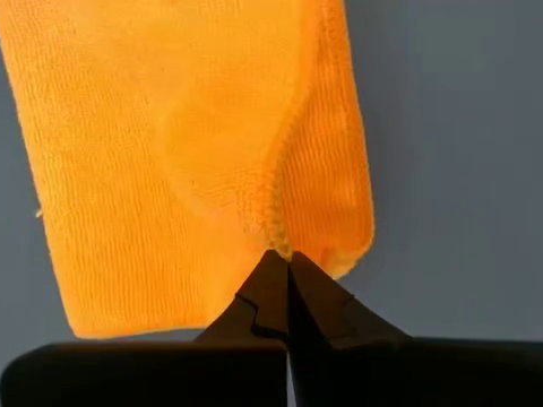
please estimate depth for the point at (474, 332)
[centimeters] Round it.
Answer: ~16 centimeters
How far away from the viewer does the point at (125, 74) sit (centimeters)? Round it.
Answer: ~15 centimeters
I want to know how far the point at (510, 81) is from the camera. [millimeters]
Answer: ~143 millimeters
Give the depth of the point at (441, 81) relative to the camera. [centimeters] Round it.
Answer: ~15 centimeters
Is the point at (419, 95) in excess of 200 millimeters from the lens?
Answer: no
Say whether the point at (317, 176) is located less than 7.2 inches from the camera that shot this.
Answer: yes
